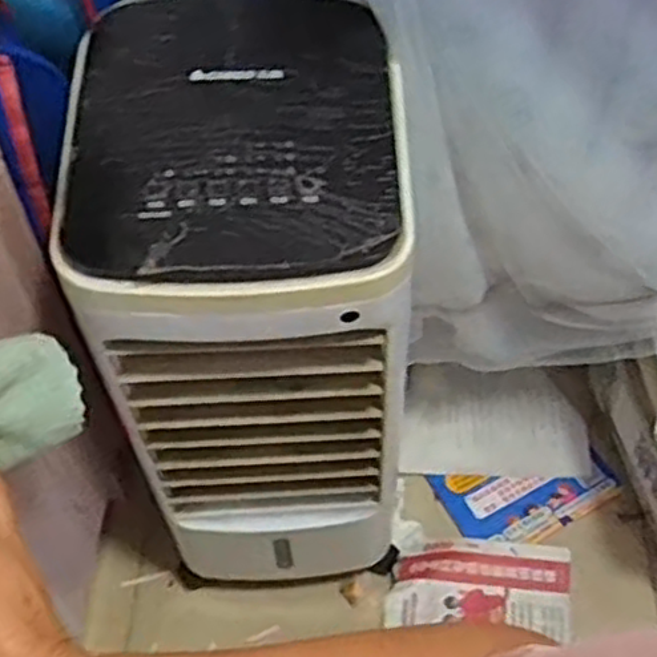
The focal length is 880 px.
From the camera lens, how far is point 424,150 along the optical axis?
741 mm

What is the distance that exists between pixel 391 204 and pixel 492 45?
0.197m

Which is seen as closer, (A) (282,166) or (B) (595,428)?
(A) (282,166)

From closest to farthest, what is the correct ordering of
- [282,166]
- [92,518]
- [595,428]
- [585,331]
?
[282,166] → [92,518] → [585,331] → [595,428]

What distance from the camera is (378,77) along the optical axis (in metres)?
0.640

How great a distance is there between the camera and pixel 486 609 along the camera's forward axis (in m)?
0.996

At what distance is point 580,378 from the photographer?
44.42 inches

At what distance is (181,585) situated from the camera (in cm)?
102.4

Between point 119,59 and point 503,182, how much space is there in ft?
1.106

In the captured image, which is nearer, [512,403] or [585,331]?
[585,331]

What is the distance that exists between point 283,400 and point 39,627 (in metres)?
0.311

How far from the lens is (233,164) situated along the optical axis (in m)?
0.597

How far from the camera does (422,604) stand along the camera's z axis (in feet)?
3.293

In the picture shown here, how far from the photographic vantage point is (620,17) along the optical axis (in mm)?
685

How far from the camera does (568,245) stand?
841 mm

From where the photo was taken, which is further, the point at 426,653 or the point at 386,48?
the point at 386,48

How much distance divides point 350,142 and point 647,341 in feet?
1.741

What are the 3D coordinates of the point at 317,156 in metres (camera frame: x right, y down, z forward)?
(-0.007, -0.117, 0.600)

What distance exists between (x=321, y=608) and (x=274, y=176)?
0.605 metres

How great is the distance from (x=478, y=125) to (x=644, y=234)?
0.765 feet

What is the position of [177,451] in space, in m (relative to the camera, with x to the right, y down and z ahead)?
(-0.129, 0.107, 0.774)

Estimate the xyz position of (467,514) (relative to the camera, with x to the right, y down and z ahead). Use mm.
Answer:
(171, 227, 1059)

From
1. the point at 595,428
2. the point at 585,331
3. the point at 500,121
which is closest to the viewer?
the point at 500,121
